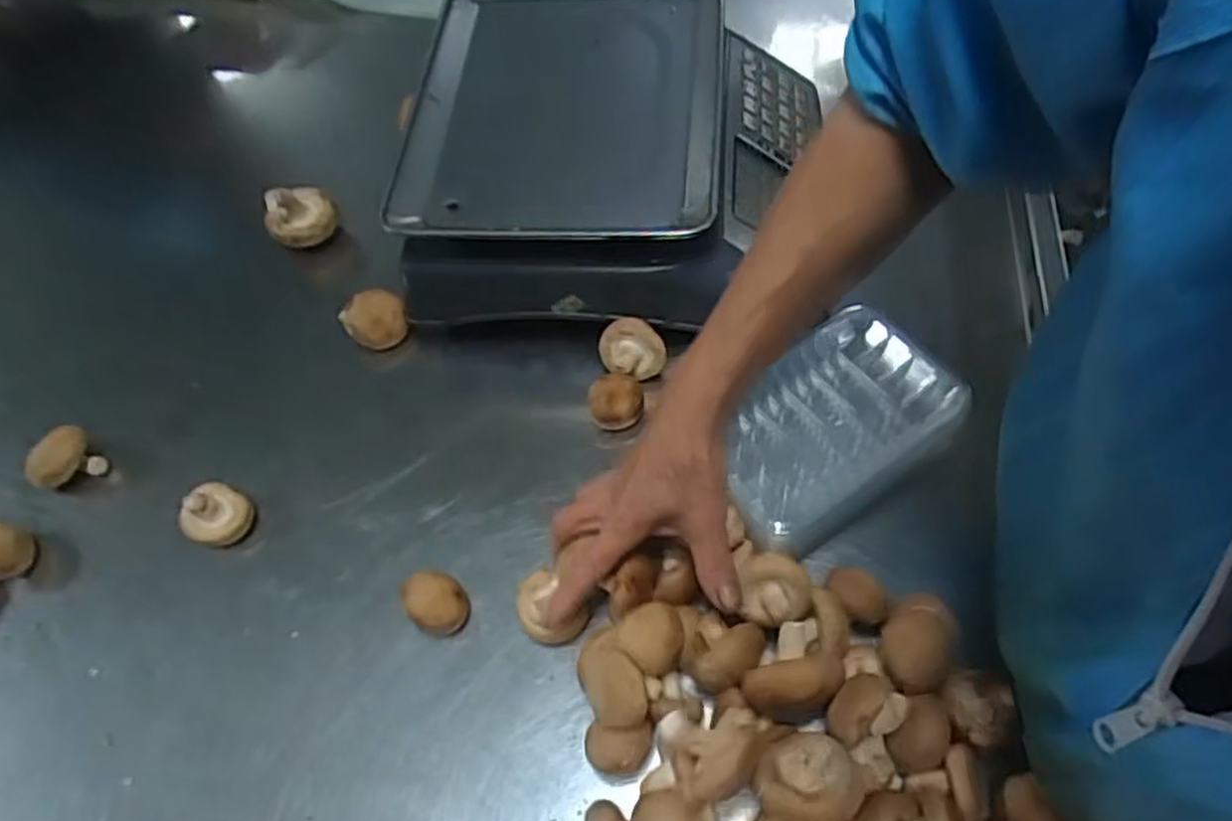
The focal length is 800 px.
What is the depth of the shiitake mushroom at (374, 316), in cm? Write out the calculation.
Edge pixels: (338, 319), (408, 319)
Actual size ≈ 5.6 cm
Apparent size = 408 − 338 = 70 px
Distance from the camera = focal length × actual size / apparent size = 800 × 5.6 / 70 = 64.0 cm
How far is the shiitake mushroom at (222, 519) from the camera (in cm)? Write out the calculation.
Edge pixels: (177, 515), (257, 515)
Actual size ≈ 5.5 cm
Apparent size = 257 − 177 = 80 px
Distance from the camera = focal length × actual size / apparent size = 800 × 5.5 / 80 = 55.0 cm
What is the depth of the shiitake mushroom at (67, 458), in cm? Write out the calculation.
Edge pixels: (23, 464), (111, 464)
Actual size ≈ 6.3 cm
Apparent size = 111 − 23 = 88 px
Distance from the camera = focal length × actual size / apparent size = 800 × 6.3 / 88 = 57.3 cm
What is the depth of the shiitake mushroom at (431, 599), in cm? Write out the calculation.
Edge pixels: (401, 603), (470, 603)
Actual size ≈ 4.4 cm
Apparent size = 470 − 401 = 69 px
Distance from the camera = focal length × actual size / apparent size = 800 × 4.4 / 69 = 51.0 cm
